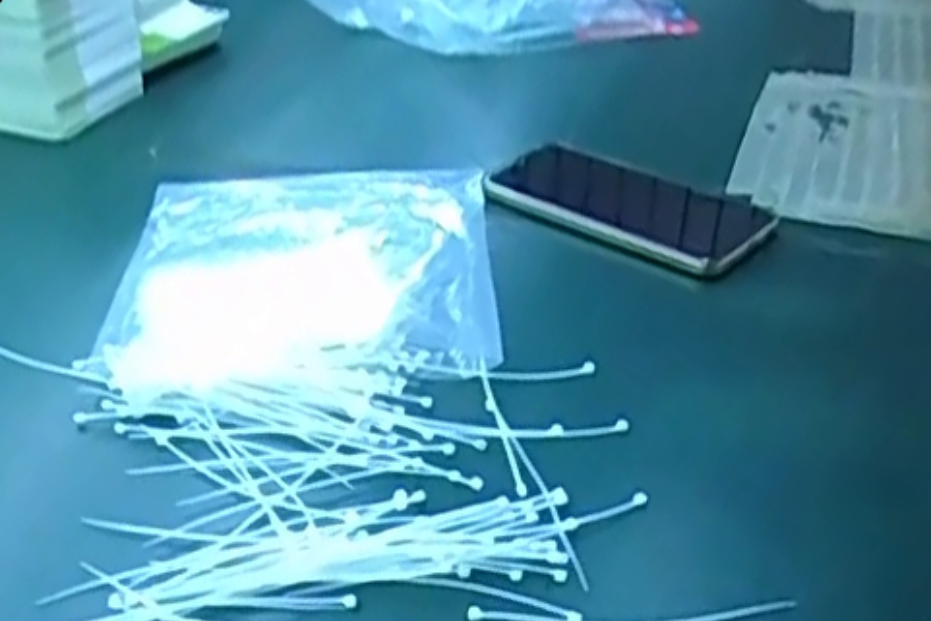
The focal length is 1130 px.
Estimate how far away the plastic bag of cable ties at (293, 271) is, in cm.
59.1
